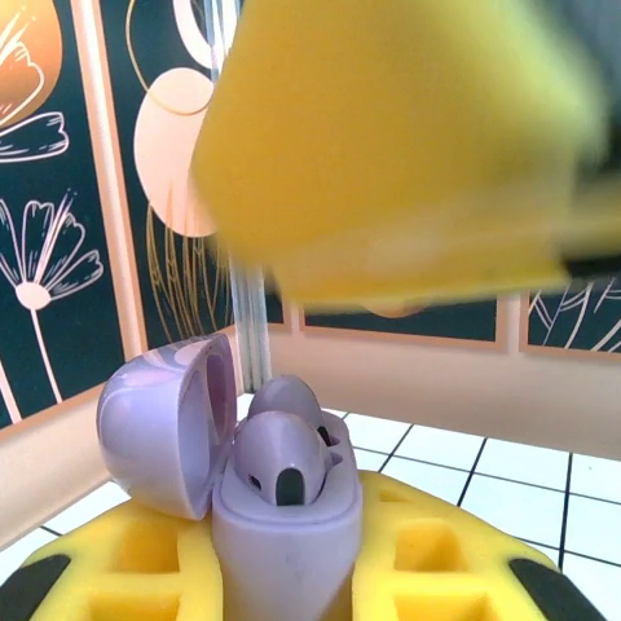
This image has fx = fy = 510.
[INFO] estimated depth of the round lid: 6 centimetres
